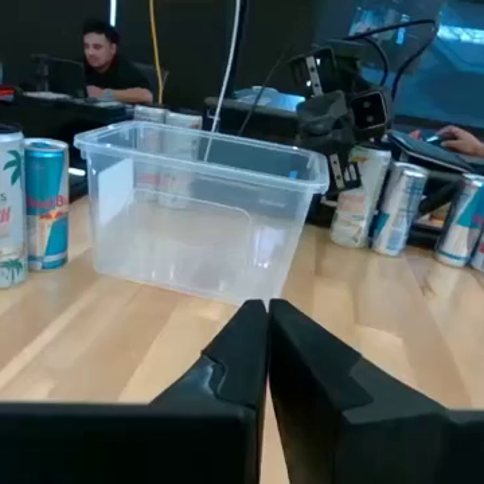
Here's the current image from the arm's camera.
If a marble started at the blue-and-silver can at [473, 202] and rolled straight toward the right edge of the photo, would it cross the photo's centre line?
no
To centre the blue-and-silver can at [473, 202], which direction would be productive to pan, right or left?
right
